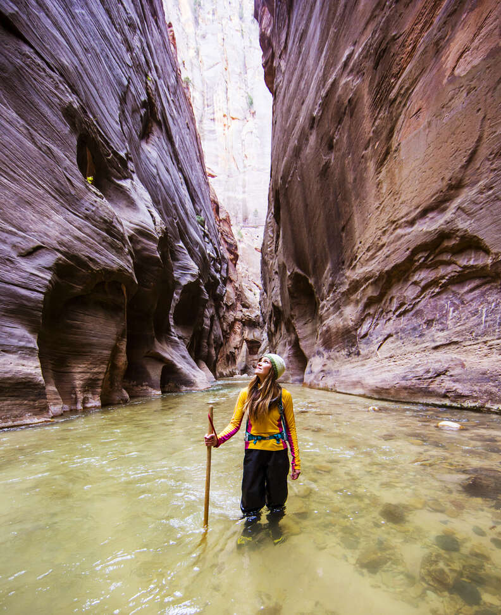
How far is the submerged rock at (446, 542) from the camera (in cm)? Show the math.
Opposite edges: (435, 542), (459, 542)
True size ≈ 13.6 cm
Size in the image = 459 − 435 = 24 px
Focal length ≈ 290 px
Distance from the camera = focal length × true size / size in the image = 290 × 13.6 / 24 = 164.3 cm
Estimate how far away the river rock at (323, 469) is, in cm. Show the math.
Opposite edges: (313, 468), (332, 469)
True size ≈ 18.6 cm
Size in the image = √((332 − 313)² + (469 − 468)²) = 19 px
Distance from the camera = focal length × true size / size in the image = 290 × 18.6 / 19 = 283.9 cm
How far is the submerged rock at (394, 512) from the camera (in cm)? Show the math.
Opposite edges: (379, 513), (405, 513)
True size ≈ 17.5 cm
Size in the image = 405 − 379 = 26 px
Distance from the camera = focal length × true size / size in the image = 290 × 17.5 / 26 = 195.2 cm
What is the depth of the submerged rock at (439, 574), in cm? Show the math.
Opposite edges: (439, 552), (439, 591)
True size ≈ 19.3 cm
Size in the image = 591 − 552 = 39 px
Distance from the camera = focal length × true size / size in the image = 290 × 19.3 / 39 = 143.5 cm
